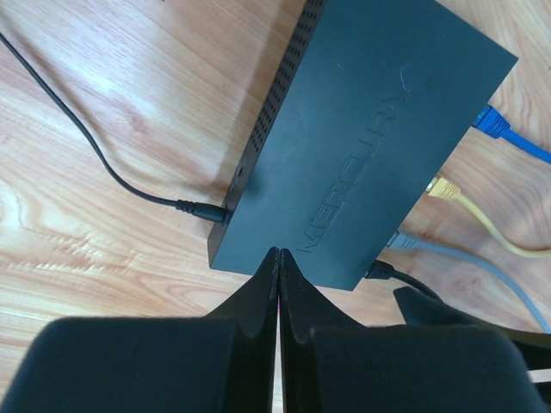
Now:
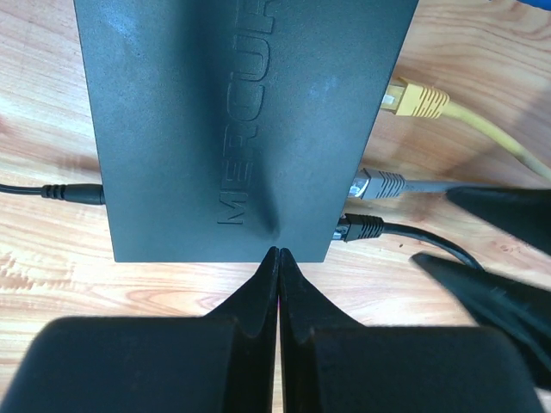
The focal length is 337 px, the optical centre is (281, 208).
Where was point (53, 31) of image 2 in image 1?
[216, 68]
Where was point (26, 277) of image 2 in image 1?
[88, 258]
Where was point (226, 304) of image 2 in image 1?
on the gripper
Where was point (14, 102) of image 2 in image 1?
[161, 111]
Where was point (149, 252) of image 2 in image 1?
[229, 247]
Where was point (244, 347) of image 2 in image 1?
on the gripper
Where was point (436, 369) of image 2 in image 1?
on the gripper
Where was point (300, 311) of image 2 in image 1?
on the gripper
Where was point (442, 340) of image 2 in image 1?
on the gripper
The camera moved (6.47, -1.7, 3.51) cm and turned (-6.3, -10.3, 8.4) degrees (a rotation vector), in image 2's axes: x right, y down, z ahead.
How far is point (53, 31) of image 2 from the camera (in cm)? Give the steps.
Same point in image 1: (216, 68)
Lens distortion: small
With the camera's turn undone = (216, 68) rotated by (6.3, 10.3, -8.4) degrees = (253, 34)
Shift in x = 253 - 53 = 200 px
Pixels from centre = 253 - 281 = -28 px
Depth = (focal length × move right - pixels from centre × move ahead) / shift = (337 × 6.47 - (-28) × 3.51) / 200 = (2180.39 - (-98.28)) / 200 = 2278.67 / 200 = 11.4 cm
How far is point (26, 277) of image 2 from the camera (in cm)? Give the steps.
Same point in image 1: (88, 258)
Lens distortion: small
With the camera's turn undone = (88, 258) rotated by (6.3, 10.3, -8.4) degrees = (169, 239)
Shift in x = 169 - 26 = 143 px
Pixels from centre = 169 - 281 = -112 px
Depth = (focal length × move right - pixels from centre × move ahead) / shift = (337 × 6.47 - (-112) × 3.51) / 143 = (2180.39 - (-393.12)) / 143 = 2573.51 / 143 = 18.0 cm
